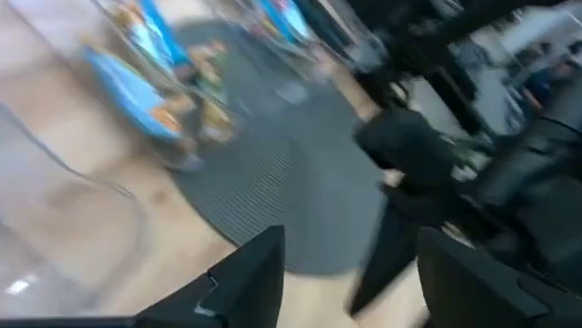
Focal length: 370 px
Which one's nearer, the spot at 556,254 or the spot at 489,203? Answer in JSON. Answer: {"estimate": "spot at 556,254"}
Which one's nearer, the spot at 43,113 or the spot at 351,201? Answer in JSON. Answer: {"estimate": "spot at 43,113"}
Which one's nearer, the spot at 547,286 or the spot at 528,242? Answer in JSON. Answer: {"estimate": "spot at 547,286"}
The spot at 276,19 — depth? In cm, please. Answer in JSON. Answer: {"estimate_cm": 54.1}
